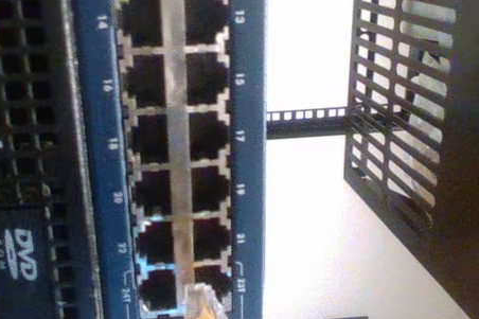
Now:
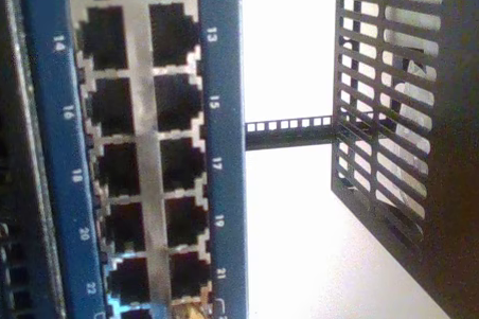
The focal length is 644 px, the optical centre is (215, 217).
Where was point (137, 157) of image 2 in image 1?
[167, 128]
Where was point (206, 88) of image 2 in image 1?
[232, 66]
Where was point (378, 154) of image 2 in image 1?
[392, 143]
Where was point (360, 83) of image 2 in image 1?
[376, 73]
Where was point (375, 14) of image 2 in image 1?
[392, 6]
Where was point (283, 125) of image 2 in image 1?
[299, 115]
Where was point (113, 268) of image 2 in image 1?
[142, 230]
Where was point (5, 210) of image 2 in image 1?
[51, 172]
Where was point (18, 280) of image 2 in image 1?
[60, 236]
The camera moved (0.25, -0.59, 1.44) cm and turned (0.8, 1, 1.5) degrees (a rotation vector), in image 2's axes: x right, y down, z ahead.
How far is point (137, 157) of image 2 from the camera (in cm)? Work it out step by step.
Match in image 1: (167, 128)
Lens distortion: small
Without the rotation = (167, 128) rotated by (-0.8, -1, -1.5) degrees = (154, 138)
Disparity in y = 138 − 157 = -19 px
Pixels from centre = 138 − 217 = -79 px
Depth = (focal length × move down − pixels from centre × move ahead) / disparity = (644 × (-0.59) − (-79) × 1.44) / (-19) = (-379.96 − (-113.76)) / (-19) = -266.2 / (-19) = 14.0 cm
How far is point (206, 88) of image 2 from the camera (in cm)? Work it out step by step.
Match in image 1: (232, 66)
Lens distortion: small
Without the rotation = (232, 66) rotated by (-0.8, -1, -1.5) degrees = (217, 75)
Disparity in y = 75 − 88 = -13 px
Pixels from centre = 75 − 217 = -142 px
Depth = (focal length × move down − pixels from centre × move ahead) / disparity = (644 × (-0.59) − (-142) × 1.44) / (-13) = (-379.96 − (-204.48)) / (-13) = -175.48 / (-13) = 13.5 cm
